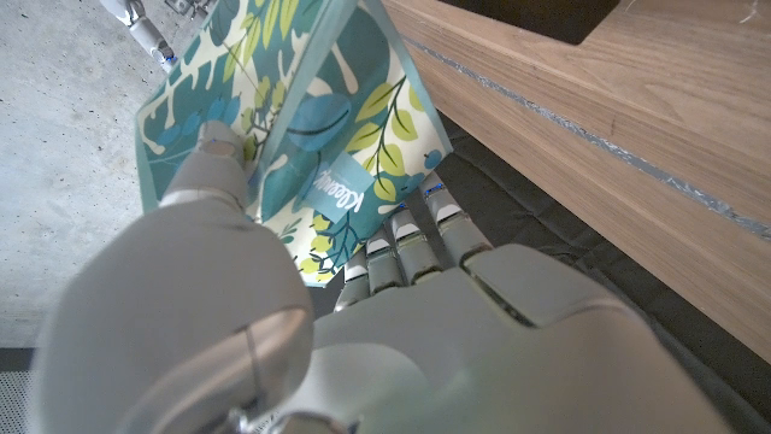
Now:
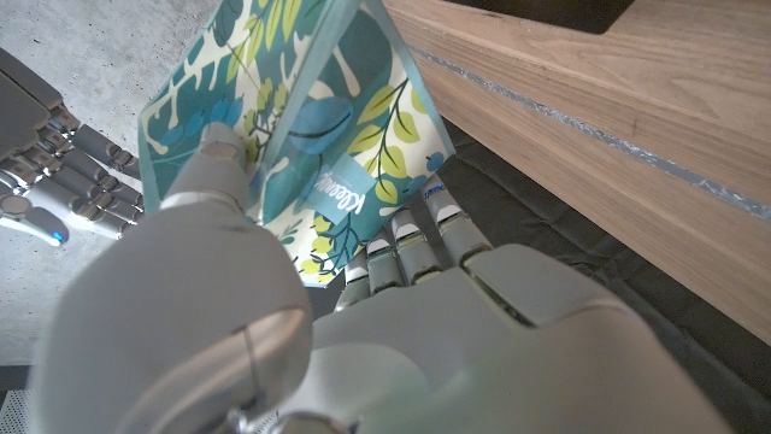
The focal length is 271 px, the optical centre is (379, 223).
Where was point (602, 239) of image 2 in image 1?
[583, 231]
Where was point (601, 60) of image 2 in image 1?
[585, 64]
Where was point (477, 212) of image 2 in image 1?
[469, 206]
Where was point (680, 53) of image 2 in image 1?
[651, 61]
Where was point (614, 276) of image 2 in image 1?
[593, 266]
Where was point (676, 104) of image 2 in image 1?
[648, 107]
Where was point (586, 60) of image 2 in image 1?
[571, 63]
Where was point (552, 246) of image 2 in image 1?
[537, 237]
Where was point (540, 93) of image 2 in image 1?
[530, 91]
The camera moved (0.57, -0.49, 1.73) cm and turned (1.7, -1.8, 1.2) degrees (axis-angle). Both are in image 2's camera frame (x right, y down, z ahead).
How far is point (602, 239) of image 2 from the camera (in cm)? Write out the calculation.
Same point in image 1: (583, 231)
Lens distortion: small
Without the rotation = (583, 231) rotated by (-1.7, 1.8, -1.2) degrees = (597, 235)
Disparity in x = 597 - 602 = -5 px, too small to triangulate
Depth by eye ≈ 48.2 cm
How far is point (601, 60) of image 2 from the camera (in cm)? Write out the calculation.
Same point in image 1: (585, 64)
Lens distortion: small, but non-square pixels can throw off triangulation
Depth by eye ≈ 22.8 cm
